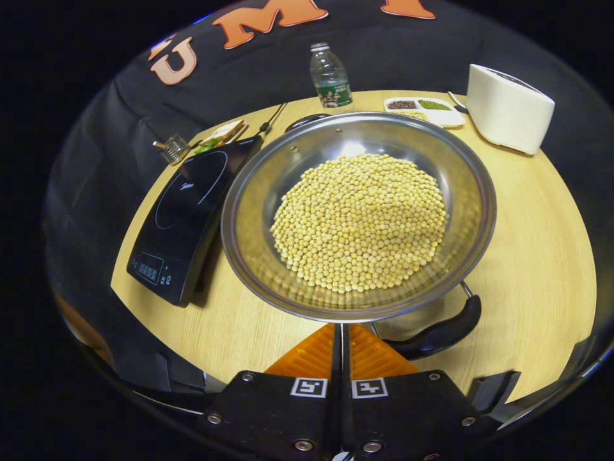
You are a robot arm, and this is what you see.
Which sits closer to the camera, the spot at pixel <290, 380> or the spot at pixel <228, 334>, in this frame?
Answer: The nearer one is the spot at pixel <290, 380>.
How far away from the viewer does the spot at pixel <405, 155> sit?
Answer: Depth: 20.9 centimetres.
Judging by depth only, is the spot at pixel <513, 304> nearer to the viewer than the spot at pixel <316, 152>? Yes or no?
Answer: yes
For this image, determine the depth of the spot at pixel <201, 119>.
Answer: The camera is 70.1 centimetres from the spot at pixel <201, 119>.
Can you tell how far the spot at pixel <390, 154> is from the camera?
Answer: It's 21.8 centimetres away.
